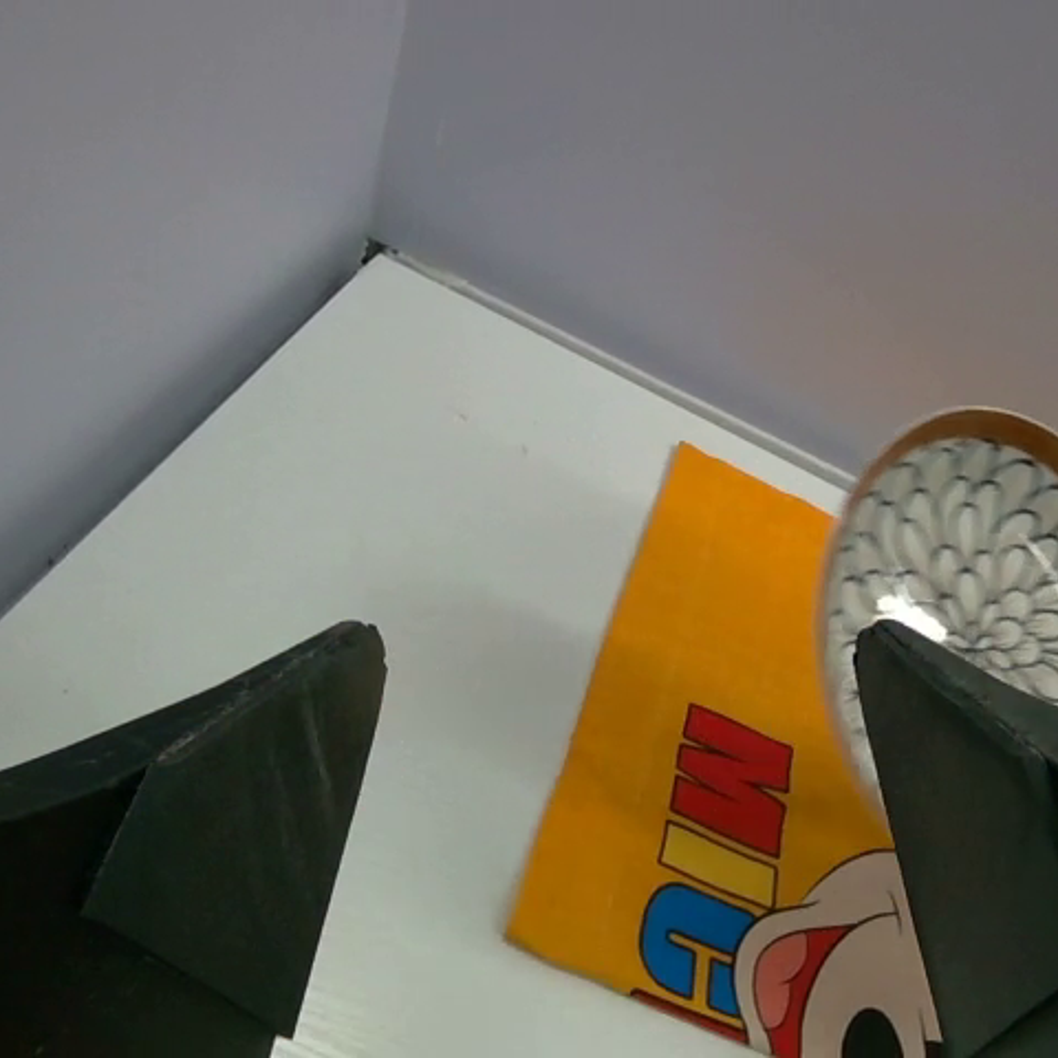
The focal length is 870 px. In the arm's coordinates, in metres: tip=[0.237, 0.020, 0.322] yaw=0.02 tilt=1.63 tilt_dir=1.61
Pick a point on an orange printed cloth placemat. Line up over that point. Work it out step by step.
Orange printed cloth placemat: at (715, 869)
Going straight down, the gripper lands at: (358, 1045)
Gap right in the picture ≈ 0.173 m
Gap up in the picture ≈ 0.101 m
Picture right, in the arm's axes = (cos(yaw), sin(yaw)) = (cos(0.02), sin(0.02)) = (1.000, 0.020)
Picture up, in the arm's axes = (-sin(yaw), cos(yaw)) = (-0.020, 1.000)
Move = gap right · picture right + gap up · picture up = 0.173 · (1.000, 0.020) + 0.101 · (-0.020, 1.000) = (0.171, 0.104) m
Goal = tip + move = (0.237, 0.020) + (0.171, 0.104) = (0.408, 0.124) m
Distance to move = √(0.171² + 0.104²) = 0.200 m
Lined up before moving (within 0.02 m)? 0.200 ≥ 0.02, so no
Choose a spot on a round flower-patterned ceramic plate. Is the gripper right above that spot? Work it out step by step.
Round flower-patterned ceramic plate: at (984, 534)
Going straight down, the gripper lands at: (358, 1045)
Gap right in the picture ≈ 0.200 m
Gap up in the picture ≈ 0.169 m
Picture right, in the arm's axes = (cos(yaw), sin(yaw)) = (cos(0.02), sin(0.02)) = (1.000, 0.020)
Picture up, in the arm's axes = (-sin(yaw), cos(yaw)) = (-0.020, 1.000)
Move = gap right · picture right + gap up · picture up = 0.200 · (1.000, 0.020) + 0.169 · (-0.020, 1.000) = (0.197, 0.173) m
Goal = tip + move = (0.237, 0.020) + (0.197, 0.173) = (0.434, 0.193) m
Distance to move = √(0.197² + 0.173²) = 0.262 m
Lined up (within 0.02 m)? 0.262 ≥ 0.02, so no
